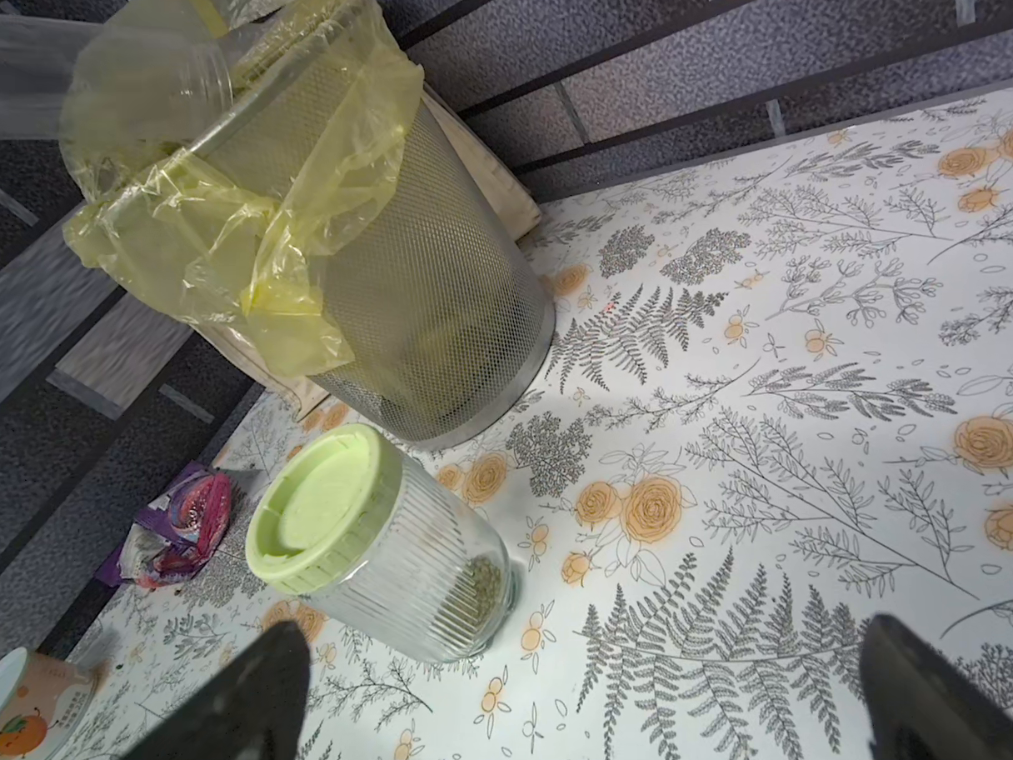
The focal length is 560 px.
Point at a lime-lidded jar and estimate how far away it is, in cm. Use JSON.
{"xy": [366, 539], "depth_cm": 26.0}
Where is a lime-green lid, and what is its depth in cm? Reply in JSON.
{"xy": [327, 504], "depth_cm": 27.9}
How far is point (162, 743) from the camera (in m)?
0.07
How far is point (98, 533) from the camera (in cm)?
63.4
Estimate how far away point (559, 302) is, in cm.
52.5
